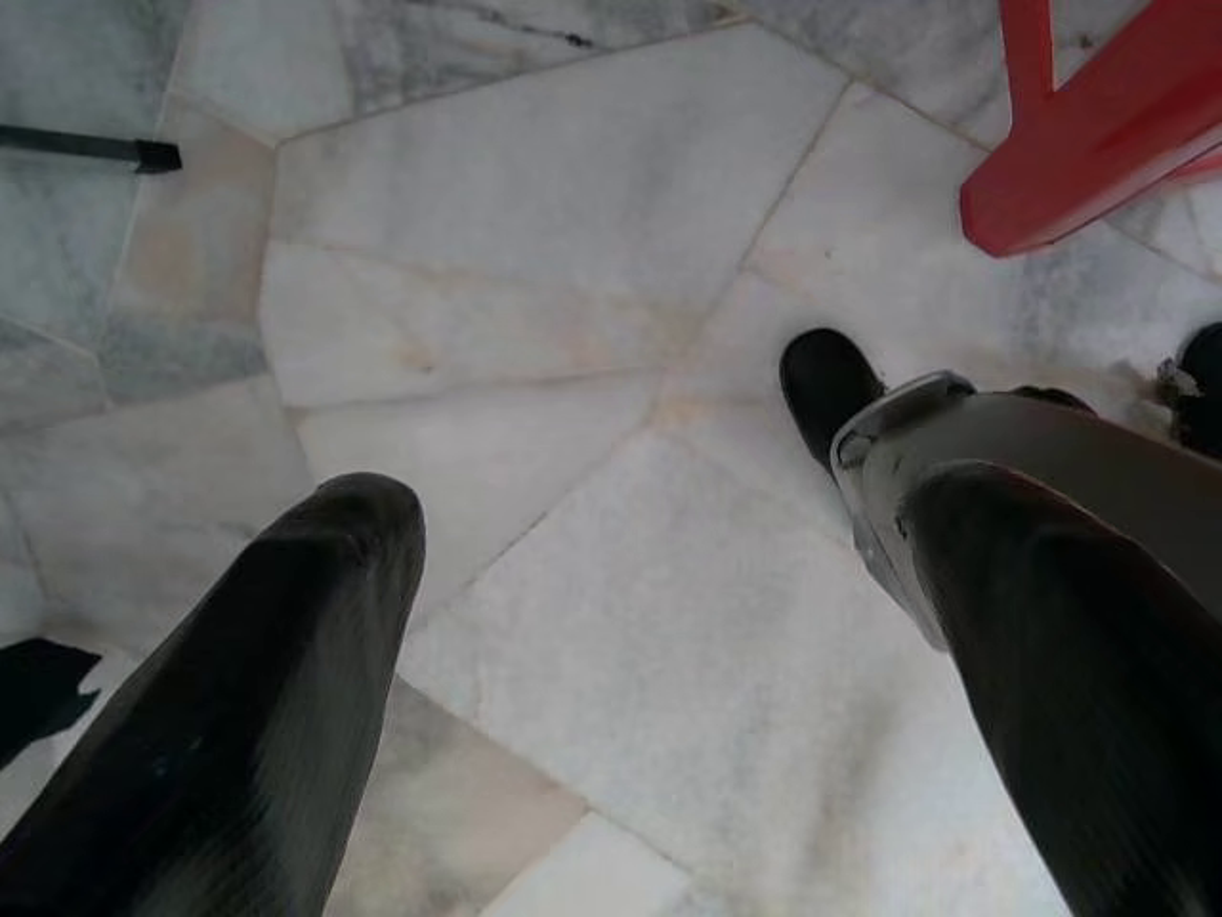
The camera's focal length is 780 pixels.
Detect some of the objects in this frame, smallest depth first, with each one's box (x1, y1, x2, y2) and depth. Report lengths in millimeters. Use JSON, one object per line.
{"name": "red metal stand", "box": [960, 0, 1222, 256], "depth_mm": 357}
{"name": "black shoe", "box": [779, 329, 884, 474], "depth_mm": 583}

